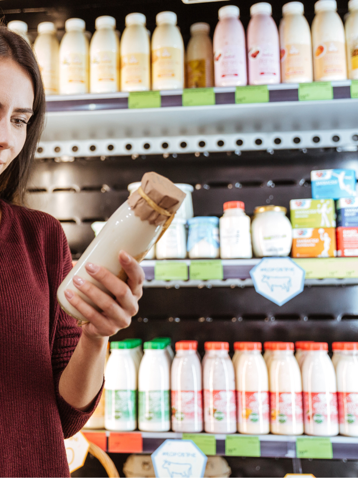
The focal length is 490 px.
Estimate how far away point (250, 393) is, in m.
1.50
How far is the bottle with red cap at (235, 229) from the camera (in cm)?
155.4
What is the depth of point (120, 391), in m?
1.54
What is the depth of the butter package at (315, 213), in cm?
152.5
